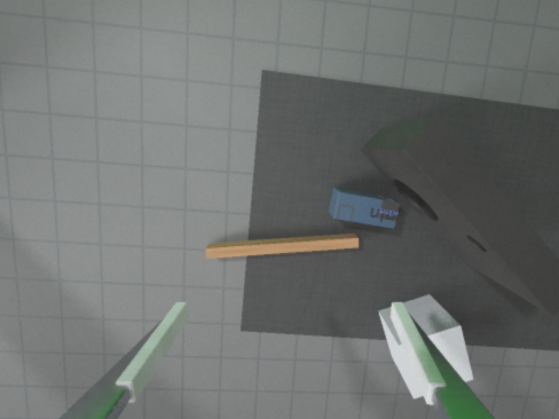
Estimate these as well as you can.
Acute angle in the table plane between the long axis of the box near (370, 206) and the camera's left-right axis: 10°
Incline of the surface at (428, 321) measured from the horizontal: 90°
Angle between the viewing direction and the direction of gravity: 11°
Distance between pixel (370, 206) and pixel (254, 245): 0.112 m
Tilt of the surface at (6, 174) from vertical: 90°
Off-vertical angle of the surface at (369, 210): 90°
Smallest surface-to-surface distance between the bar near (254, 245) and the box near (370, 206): 0.017 m
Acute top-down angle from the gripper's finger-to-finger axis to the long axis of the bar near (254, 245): 2°
